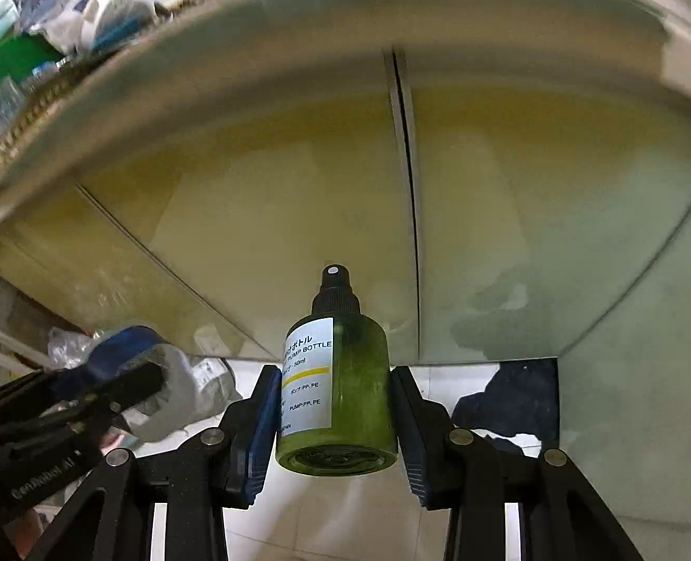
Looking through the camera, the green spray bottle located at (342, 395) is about 0.089m away.
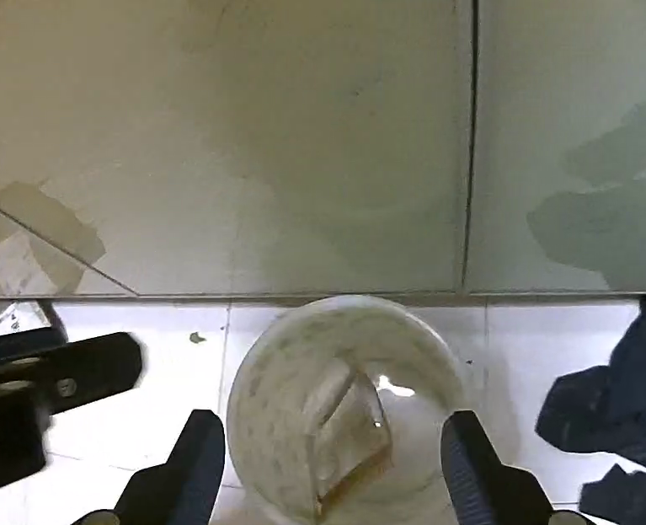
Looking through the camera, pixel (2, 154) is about 0.260m away.
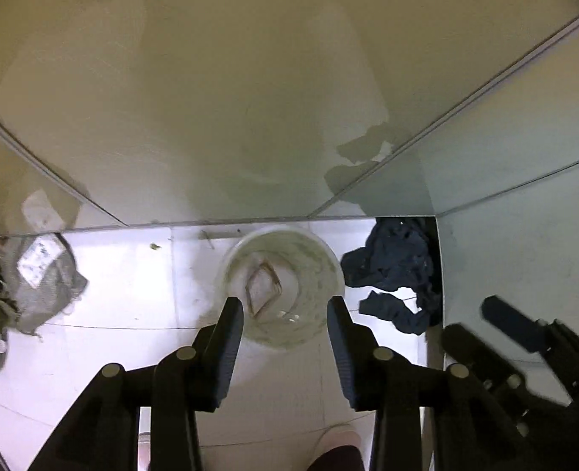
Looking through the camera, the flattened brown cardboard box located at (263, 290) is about 0.486m away.
